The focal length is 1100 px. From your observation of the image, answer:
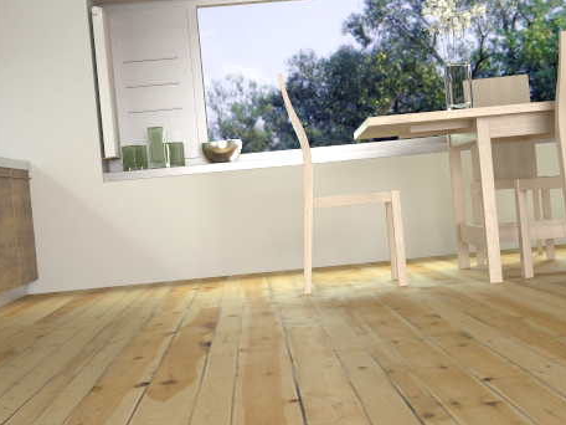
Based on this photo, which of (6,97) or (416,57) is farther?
(416,57)

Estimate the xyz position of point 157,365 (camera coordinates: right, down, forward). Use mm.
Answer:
(-367, 447, 3214)

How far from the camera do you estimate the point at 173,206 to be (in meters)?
6.74

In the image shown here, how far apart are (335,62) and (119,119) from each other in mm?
1448

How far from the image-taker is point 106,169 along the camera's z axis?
693 cm

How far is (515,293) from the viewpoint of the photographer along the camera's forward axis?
425 centimetres

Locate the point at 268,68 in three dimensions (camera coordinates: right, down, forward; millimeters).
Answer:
(-92, -935, 7181)

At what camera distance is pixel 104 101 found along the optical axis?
674 centimetres

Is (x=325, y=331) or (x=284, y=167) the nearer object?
(x=325, y=331)

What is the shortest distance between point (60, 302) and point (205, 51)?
2.11m

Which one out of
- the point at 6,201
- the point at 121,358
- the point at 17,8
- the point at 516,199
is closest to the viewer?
the point at 121,358

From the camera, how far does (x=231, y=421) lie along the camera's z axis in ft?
7.56

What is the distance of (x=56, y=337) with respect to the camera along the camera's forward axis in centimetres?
421

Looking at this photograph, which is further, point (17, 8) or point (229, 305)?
point (17, 8)

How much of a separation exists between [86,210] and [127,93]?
33.7 inches

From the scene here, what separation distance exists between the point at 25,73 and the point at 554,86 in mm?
3398

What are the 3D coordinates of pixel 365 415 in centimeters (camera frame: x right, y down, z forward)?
(17, 41, 224)

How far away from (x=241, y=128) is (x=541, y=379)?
16.1 ft

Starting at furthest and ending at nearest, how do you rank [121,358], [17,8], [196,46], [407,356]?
[196,46], [17,8], [121,358], [407,356]

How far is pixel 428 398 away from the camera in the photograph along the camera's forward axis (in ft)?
7.73

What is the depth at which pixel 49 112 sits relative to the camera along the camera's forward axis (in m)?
6.71

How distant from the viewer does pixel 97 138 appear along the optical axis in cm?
672

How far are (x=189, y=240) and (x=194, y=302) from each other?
5.34 ft
